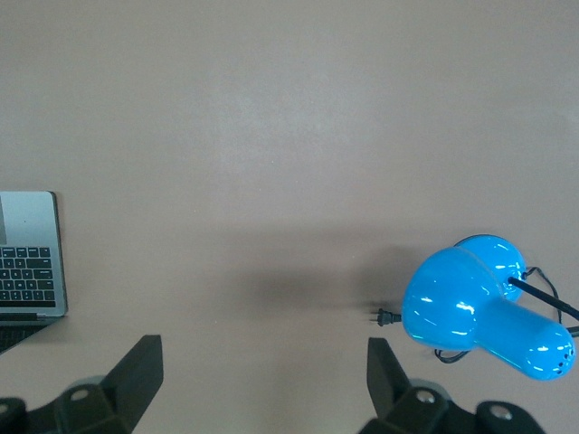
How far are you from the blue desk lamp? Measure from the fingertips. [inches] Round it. 10
